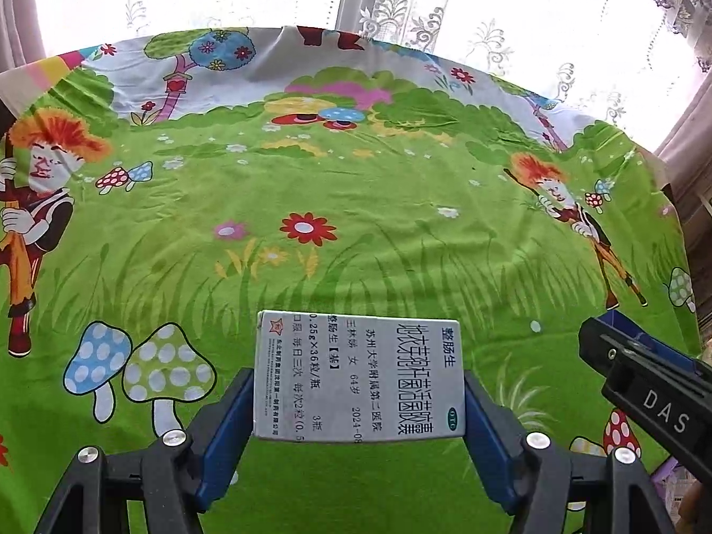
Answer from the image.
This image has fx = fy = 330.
(1) How wide is the white medicine box at (360, 375) where the fingers would close on it?
Solution: ~3.9cm
(2) Could you check which is nearer to the camera, the cartoon-print tablecloth at (360, 195) or the white medicine box at (360, 375)?
Solution: The white medicine box
(3) In three-dimensional space, how far apart are the white medicine box at (360, 375) and the cartoon-print tablecloth at (360, 195)?
Solution: ~20.6cm
